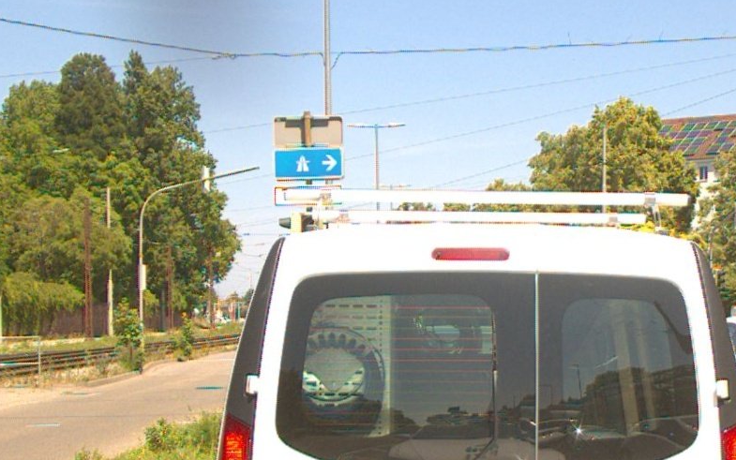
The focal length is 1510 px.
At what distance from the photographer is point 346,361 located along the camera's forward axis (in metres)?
4.79

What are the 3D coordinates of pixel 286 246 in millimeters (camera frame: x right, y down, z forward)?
(-235, 49, 4432)

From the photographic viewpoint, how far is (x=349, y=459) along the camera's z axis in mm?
4359

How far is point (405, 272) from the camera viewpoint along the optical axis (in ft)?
14.7

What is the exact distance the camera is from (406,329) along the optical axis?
517 cm

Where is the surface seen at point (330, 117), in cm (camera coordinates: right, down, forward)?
(-70, -202, 2880)

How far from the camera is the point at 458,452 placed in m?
4.25

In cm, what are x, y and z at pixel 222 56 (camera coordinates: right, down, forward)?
(-277, -317, 2962)

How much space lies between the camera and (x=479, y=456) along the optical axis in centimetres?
432

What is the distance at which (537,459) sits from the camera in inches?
169

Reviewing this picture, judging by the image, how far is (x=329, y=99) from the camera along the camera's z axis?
28.8 m

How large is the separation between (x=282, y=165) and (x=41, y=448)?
9.36 meters

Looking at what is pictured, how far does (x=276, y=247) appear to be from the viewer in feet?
14.7
